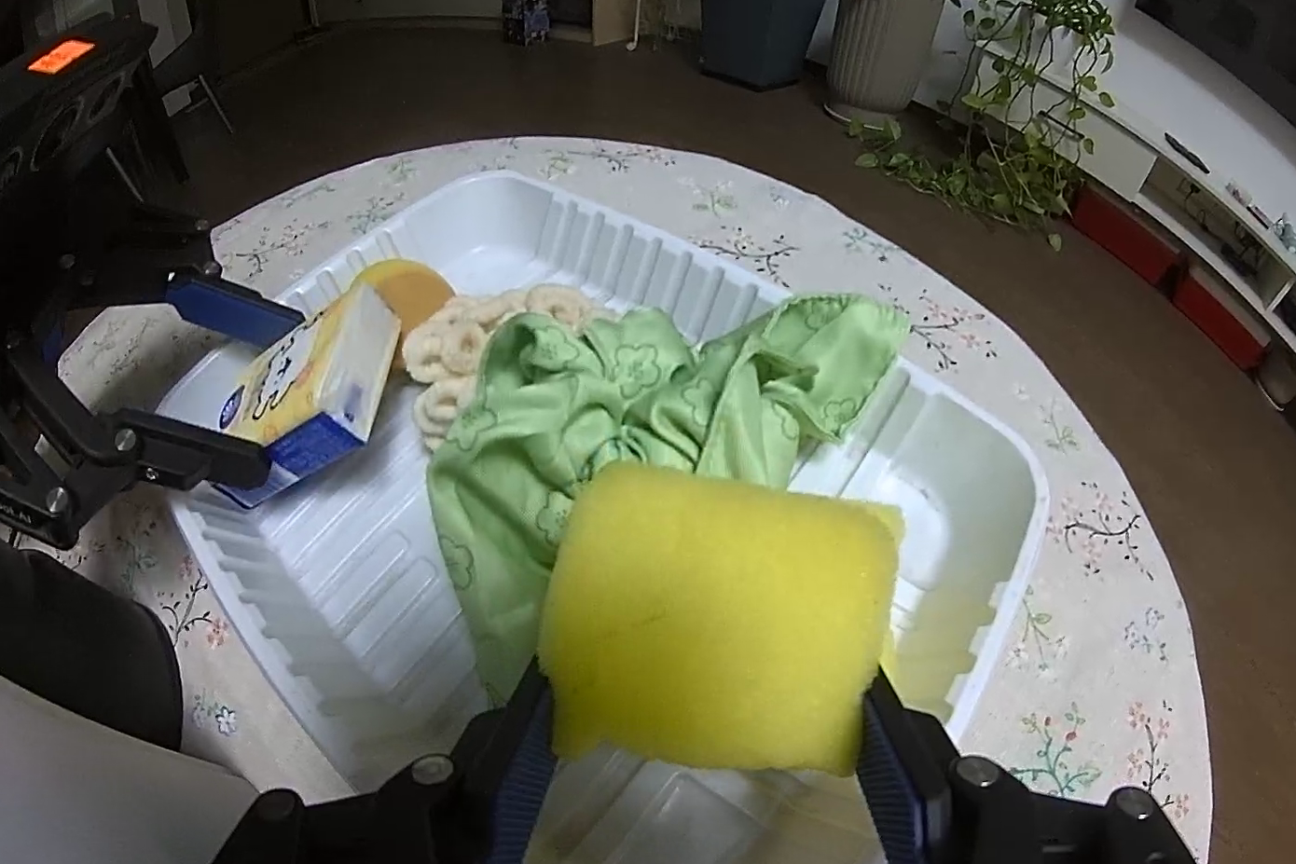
1. From this photo, how wide is the yellow sponge at pixel (x=712, y=624) (millimetres)? Answer in JSON.
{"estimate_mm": 64}
